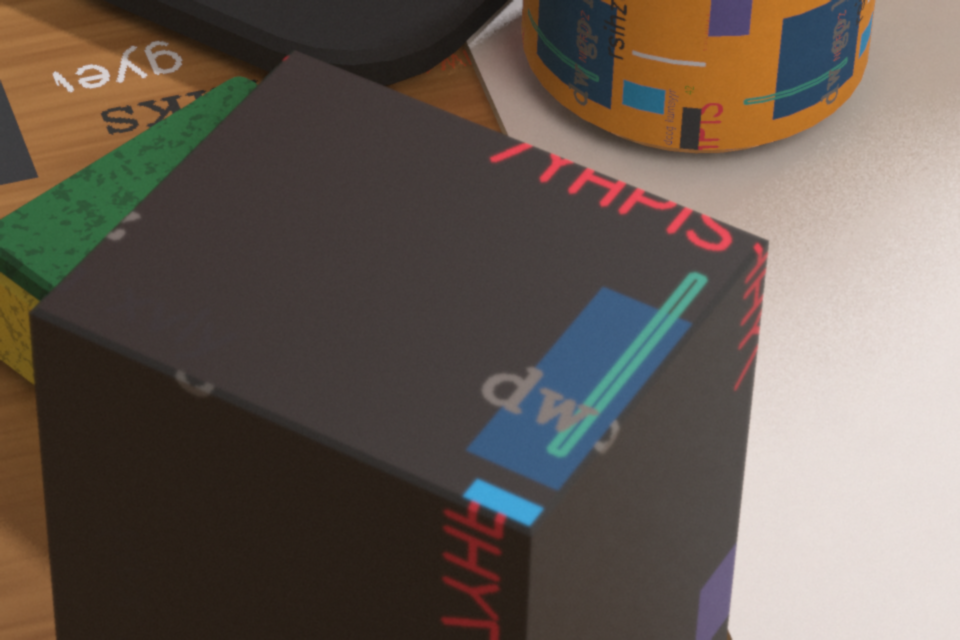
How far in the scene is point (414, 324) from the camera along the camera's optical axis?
47.1 centimetres

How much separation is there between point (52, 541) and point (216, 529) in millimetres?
33

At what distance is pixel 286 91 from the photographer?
505 millimetres

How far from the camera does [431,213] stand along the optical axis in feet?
1.598

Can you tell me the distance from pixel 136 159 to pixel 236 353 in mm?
193

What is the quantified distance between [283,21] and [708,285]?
0.249 m

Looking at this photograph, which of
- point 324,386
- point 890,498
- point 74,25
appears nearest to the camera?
point 324,386

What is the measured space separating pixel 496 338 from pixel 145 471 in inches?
1.99

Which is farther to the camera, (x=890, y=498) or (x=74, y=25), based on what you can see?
(x=74, y=25)

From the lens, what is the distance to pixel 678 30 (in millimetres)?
673

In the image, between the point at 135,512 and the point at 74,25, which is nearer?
the point at 135,512

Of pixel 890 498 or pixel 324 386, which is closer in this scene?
pixel 324 386

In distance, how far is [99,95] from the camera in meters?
0.714

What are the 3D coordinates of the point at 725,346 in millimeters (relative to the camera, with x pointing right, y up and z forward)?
(33, -4, 486)

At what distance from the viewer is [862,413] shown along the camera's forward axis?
651 millimetres

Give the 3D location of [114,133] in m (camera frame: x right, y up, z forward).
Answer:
(-0.071, 0.036, 0.705)

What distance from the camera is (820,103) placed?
0.696 meters

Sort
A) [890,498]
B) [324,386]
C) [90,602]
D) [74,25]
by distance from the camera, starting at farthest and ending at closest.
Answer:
[74,25]
[890,498]
[90,602]
[324,386]

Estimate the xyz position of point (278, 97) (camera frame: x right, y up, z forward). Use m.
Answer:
(-0.028, 0.031, 0.504)

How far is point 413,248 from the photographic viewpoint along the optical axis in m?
0.482

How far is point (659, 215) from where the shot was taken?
488mm

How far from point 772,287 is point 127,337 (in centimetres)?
22.9
